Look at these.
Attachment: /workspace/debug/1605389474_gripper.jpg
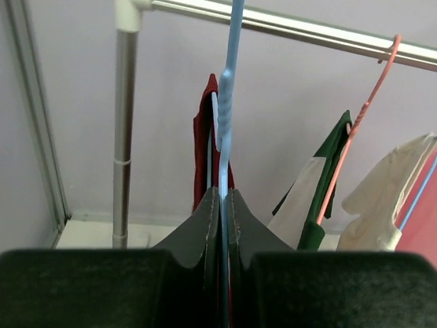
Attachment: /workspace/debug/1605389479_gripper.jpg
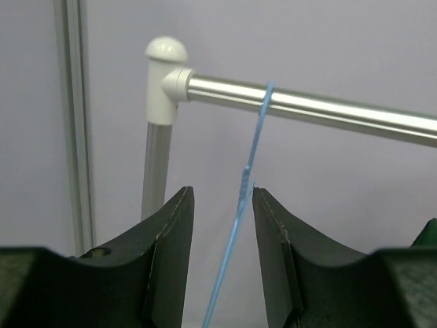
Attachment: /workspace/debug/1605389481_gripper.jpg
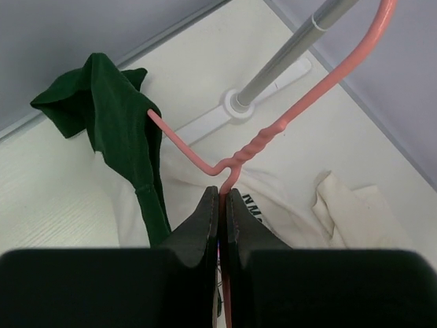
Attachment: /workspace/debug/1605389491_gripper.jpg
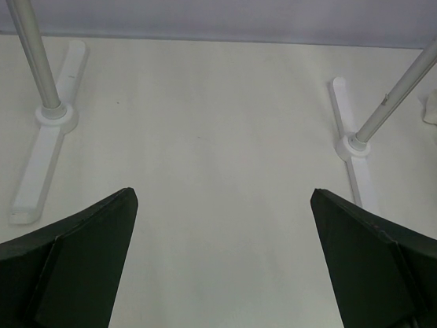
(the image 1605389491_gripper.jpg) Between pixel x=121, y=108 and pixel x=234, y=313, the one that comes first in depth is pixel x=234, y=313.
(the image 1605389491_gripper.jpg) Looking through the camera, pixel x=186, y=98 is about 588 millimeters away.
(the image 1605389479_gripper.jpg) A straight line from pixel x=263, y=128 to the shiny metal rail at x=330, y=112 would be 304 millimeters long.
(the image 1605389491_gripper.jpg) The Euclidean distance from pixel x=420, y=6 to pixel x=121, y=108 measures 775 millimeters.
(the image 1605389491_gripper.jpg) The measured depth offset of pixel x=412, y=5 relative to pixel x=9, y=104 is 220 millimeters.
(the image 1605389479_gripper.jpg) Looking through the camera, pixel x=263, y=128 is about 502 millimeters away.
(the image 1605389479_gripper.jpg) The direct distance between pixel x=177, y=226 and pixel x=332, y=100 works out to 148 millimeters.
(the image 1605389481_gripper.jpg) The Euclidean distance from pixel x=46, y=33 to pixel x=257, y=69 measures 352 millimeters.
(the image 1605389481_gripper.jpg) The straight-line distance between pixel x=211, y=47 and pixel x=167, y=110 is 156 millimeters.
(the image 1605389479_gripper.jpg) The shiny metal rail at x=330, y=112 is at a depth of 199 millimeters.
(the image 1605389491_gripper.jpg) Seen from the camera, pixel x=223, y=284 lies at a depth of 415 millimeters.
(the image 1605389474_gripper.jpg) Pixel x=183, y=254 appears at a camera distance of 72 millimeters.
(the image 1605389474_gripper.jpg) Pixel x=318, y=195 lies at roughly 341 millimeters from the camera.
